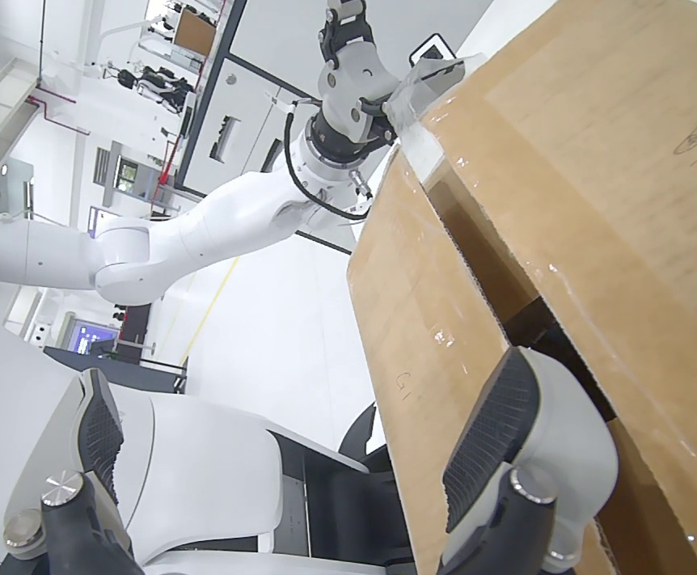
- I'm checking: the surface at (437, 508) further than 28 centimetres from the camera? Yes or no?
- No
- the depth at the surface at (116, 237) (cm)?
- Around 51.9 centimetres
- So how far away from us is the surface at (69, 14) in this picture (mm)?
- Around 4461 millimetres
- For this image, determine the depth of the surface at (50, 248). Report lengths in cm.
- Around 47.2 centimetres
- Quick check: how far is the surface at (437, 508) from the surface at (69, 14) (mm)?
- Around 6462 millimetres
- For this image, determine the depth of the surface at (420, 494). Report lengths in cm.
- Around 21.6 centimetres
